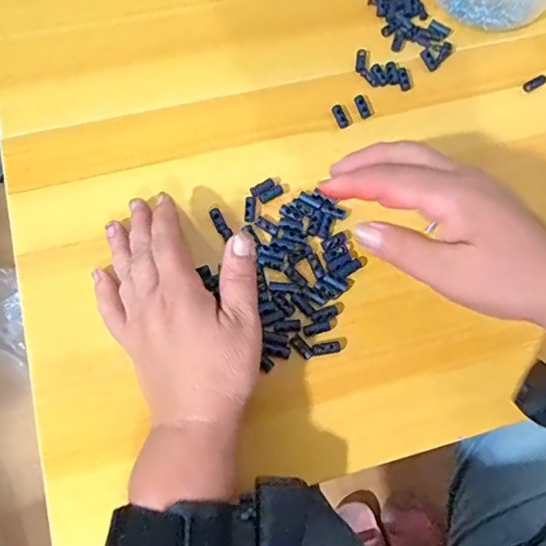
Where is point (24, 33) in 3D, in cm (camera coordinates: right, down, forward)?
(-20.1, -19.4, 40.3)

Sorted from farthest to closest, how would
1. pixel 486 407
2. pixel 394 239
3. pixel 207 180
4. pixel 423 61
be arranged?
pixel 423 61, pixel 207 180, pixel 486 407, pixel 394 239

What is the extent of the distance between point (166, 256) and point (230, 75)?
0.604 feet

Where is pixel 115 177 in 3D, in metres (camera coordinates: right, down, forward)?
(-0.118, -0.071, 0.372)

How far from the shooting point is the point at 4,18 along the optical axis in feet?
1.346

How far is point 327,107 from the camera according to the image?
0.395 metres

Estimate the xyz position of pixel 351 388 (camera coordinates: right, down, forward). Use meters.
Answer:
(0.053, 0.078, 0.339)

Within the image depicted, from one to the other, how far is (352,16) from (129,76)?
0.639 feet

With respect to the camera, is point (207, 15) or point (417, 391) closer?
point (417, 391)

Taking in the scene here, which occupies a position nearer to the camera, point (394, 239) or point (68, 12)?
point (394, 239)

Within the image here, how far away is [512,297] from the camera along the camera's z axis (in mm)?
245

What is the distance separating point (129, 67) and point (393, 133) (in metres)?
0.217

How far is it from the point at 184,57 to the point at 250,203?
141mm

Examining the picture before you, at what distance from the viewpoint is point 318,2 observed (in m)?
0.428

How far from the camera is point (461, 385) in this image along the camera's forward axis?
1.104 ft

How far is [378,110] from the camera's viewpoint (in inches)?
15.63

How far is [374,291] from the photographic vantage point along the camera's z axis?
0.356 m

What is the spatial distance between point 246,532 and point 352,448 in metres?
0.092

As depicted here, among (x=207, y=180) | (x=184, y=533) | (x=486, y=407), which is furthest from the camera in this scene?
(x=207, y=180)

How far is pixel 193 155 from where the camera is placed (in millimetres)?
380

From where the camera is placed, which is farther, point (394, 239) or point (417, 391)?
point (417, 391)

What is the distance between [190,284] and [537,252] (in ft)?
0.608

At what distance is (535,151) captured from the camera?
39.7 cm
